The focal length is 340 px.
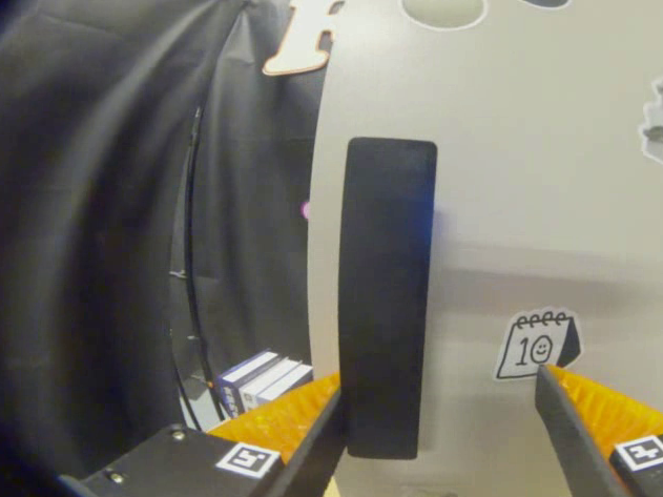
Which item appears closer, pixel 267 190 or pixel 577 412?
pixel 577 412

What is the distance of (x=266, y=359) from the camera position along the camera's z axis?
0.560m

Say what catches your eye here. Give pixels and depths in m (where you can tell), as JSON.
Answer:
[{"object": "small blue-and-white box", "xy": [263, 378], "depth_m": 0.488}, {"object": "white cabinet door", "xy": [588, 206]}]

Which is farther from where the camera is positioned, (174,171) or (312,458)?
(174,171)

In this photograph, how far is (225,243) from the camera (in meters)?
0.820

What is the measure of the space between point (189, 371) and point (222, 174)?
625 millimetres

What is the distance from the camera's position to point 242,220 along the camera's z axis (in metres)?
0.799

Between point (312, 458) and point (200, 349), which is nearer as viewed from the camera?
point (312, 458)

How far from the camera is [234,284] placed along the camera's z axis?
82.6 cm

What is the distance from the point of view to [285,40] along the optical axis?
726 millimetres

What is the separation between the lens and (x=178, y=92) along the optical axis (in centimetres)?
69.9

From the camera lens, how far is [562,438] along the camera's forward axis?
3.29 inches

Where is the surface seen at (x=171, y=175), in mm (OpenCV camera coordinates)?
(-418, -194, 786)

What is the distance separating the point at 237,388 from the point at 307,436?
40.8 centimetres

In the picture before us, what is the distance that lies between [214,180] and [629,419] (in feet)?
2.855

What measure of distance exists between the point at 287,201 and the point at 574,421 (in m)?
0.759

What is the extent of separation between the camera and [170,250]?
84.0 cm

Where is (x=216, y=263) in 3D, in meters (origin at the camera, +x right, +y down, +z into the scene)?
(-0.291, 0.041, 0.831)
